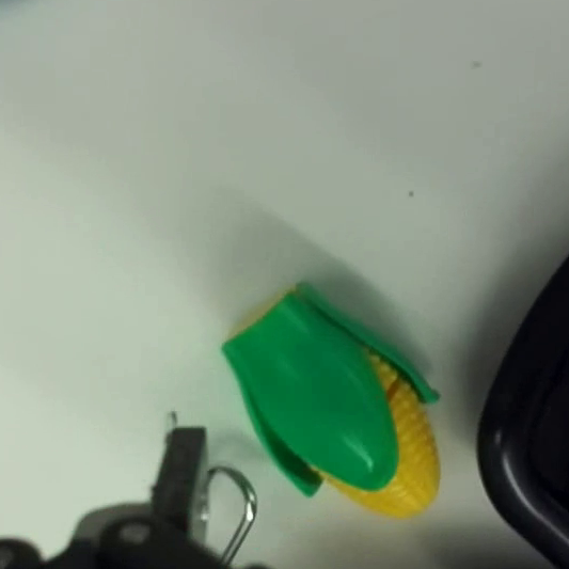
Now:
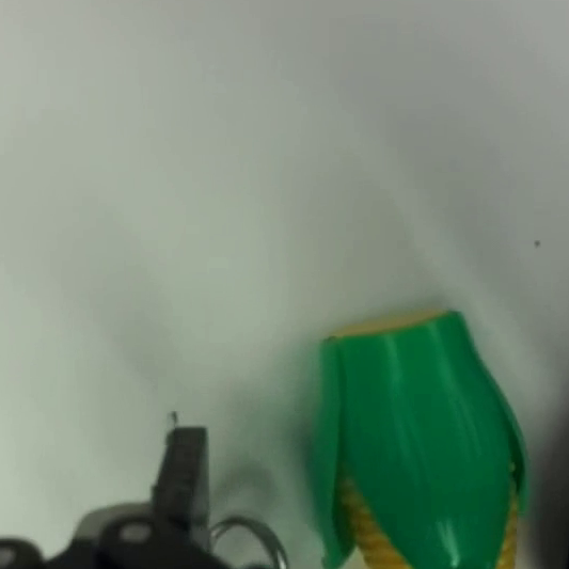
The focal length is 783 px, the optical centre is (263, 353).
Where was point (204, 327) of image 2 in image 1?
[161, 328]
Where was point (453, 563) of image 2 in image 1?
[368, 464]
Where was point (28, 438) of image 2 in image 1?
[58, 438]
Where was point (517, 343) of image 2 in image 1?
[415, 276]
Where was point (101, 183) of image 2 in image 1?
[58, 243]
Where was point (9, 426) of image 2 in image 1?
[43, 432]
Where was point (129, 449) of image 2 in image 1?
[132, 430]
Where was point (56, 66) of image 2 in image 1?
[2, 169]
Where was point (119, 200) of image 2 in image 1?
[73, 252]
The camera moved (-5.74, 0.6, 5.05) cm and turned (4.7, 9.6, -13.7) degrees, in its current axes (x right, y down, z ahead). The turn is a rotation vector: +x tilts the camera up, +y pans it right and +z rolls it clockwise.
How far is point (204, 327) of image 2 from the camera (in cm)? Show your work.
Same point in image 1: (161, 328)
Lens distortion: small
With the camera's turn undone = (161, 328) rotated by (-4.7, -9.6, 13.7) degrees = (26, 352)
Parallax in x = 26 − 204 = -178 px
Pixels from centre = 26 − 263 = -237 px
Depth = (focal length × move right − pixels from centre × move ahead) / parallax = (783 × (-5.74) − (-237) × 5.05) / (-178) = (-4494.42 − (-1196.85)) / (-178) = -3297.57 / (-178) = 18.5 cm
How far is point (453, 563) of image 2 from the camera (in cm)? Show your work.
Same point in image 1: (368, 464)
Lens distortion: small
With the camera's turn undone = (368, 464) rotated by (-4.7, -9.6, 13.7) degrees = (201, 536)
Parallax in x = 201 − 453 = -252 px
Pixels from centre = 201 − 263 = -62 px
Depth = (focal length × move right − pixels from centre × move ahead) / parallax = (783 × (-5.74) − (-62) × 5.05) / (-252) = (-4494.42 − (-313.1)) / (-252) = -4181.32 / (-252) = 16.6 cm
